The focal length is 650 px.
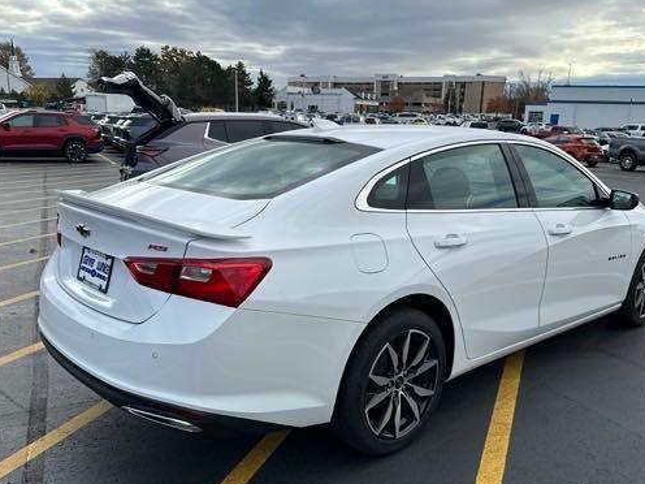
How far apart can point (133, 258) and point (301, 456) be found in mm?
1362

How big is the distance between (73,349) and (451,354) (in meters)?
1.94

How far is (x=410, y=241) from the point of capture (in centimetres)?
317

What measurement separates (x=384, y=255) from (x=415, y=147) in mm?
823

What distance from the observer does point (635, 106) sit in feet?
240

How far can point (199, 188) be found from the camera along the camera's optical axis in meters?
3.46

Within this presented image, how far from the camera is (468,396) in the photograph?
4.04 metres

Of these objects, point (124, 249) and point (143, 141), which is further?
point (143, 141)

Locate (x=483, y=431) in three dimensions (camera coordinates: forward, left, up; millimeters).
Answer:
(3583, -902, -1062)

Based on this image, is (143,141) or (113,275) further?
(143,141)

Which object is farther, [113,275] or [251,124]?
[251,124]

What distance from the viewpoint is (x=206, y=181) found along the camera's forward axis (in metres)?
3.57

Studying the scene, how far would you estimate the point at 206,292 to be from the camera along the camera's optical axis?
2606mm

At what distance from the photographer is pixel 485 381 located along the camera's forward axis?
424cm

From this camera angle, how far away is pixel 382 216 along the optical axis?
3.16 m

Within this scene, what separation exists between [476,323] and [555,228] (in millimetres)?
954

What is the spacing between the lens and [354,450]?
3244 mm

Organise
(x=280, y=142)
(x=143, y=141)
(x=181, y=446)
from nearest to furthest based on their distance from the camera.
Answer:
(x=181, y=446), (x=280, y=142), (x=143, y=141)

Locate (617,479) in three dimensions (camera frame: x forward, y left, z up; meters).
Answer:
(3.12, -1.45, -1.16)

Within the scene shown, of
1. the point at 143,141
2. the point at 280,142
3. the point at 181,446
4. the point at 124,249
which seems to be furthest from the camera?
the point at 143,141

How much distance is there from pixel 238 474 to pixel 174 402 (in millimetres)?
755

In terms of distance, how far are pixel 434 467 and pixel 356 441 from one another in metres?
0.45

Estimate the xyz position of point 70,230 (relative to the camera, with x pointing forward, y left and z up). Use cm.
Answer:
(334, 130, 6)
